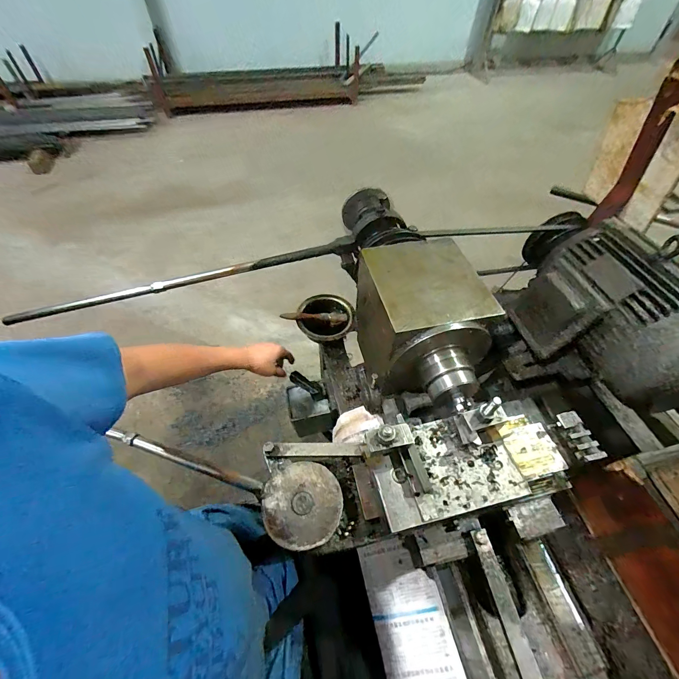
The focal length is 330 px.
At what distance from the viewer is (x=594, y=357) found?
1.803 feet

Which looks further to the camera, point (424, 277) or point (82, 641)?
point (424, 277)

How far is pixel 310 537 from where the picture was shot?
38.1 centimetres

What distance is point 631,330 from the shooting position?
1.628 feet

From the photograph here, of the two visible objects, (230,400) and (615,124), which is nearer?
(615,124)

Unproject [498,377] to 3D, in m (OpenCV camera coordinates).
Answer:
(0.341, 0.081, 0.698)

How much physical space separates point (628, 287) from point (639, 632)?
49.8cm

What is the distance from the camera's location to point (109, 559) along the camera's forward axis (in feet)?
0.689

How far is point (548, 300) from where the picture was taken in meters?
0.546

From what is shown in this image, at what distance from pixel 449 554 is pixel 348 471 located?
15.5cm

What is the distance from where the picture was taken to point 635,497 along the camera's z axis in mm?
444

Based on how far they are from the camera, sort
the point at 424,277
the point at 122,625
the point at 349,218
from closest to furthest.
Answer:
the point at 122,625 → the point at 424,277 → the point at 349,218

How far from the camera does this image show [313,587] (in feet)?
1.729

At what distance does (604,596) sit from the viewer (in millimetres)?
485

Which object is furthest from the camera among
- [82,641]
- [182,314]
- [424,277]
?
[182,314]

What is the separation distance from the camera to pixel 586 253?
1.856 ft

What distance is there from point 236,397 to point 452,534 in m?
1.232

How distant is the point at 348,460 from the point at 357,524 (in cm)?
7.9

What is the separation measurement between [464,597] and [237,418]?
118.8 centimetres

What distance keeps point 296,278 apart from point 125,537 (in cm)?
151.4

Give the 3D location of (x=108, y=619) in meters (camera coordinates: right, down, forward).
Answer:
(-0.136, 0.165, 0.192)

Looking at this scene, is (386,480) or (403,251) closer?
(386,480)

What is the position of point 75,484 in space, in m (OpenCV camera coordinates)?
(-0.178, 0.098, 0.219)
